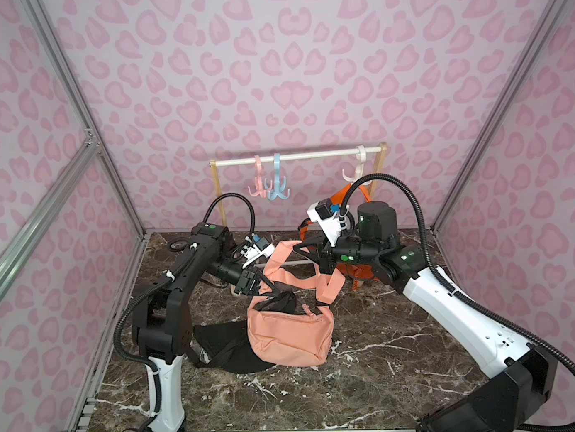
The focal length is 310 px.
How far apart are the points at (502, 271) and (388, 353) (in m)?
0.430
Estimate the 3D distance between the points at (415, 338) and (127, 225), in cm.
108.7
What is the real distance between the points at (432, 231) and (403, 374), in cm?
63.1
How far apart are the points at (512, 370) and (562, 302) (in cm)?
50.6
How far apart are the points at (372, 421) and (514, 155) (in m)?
0.829
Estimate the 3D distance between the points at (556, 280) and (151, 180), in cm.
121.7
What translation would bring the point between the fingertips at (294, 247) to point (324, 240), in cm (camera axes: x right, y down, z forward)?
5.8, -1.3, -7.0
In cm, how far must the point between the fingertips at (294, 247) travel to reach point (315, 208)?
13.0
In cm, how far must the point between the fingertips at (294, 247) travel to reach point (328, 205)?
14.5
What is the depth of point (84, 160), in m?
0.869
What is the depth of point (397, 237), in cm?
58.4
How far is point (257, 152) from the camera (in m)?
1.011
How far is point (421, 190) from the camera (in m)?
1.141
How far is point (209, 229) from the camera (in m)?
0.705
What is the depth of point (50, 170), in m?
0.797
